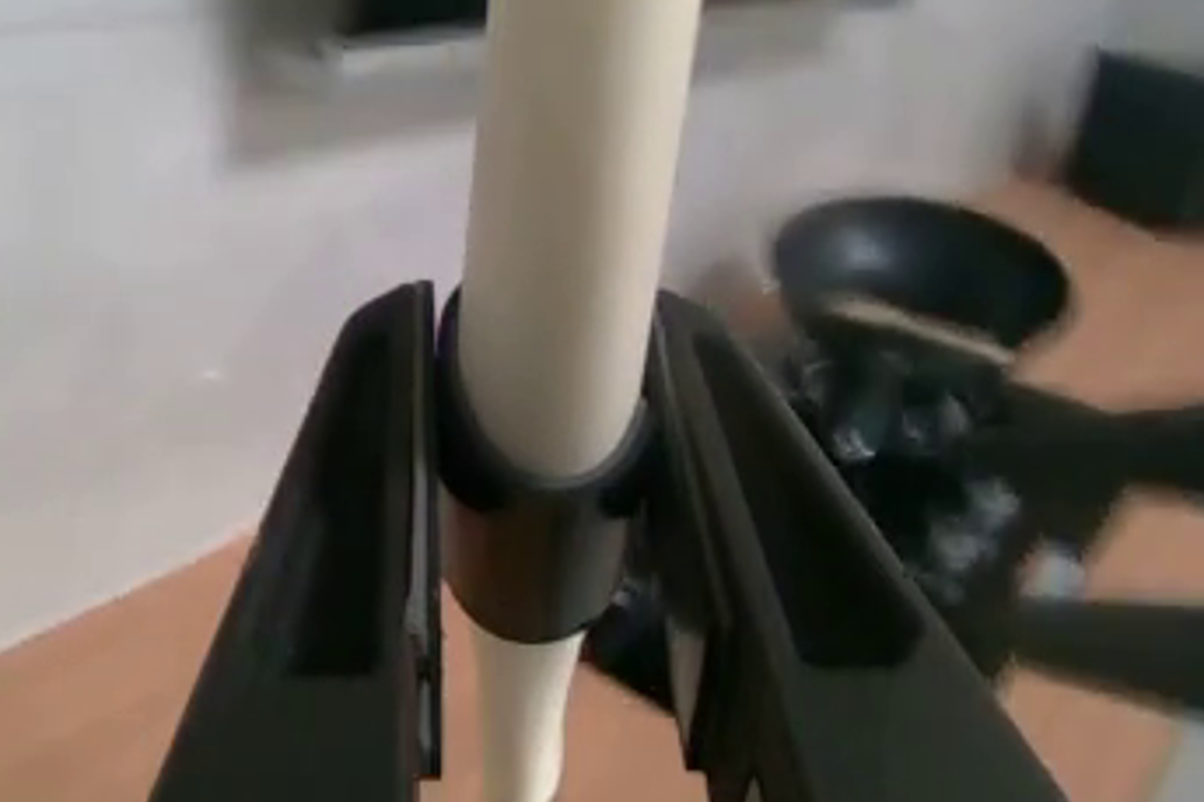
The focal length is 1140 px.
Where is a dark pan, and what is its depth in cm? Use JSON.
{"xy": [918, 267], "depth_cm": 107.3}
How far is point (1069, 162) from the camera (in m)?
1.542
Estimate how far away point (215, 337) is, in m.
0.811
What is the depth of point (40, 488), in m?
0.759
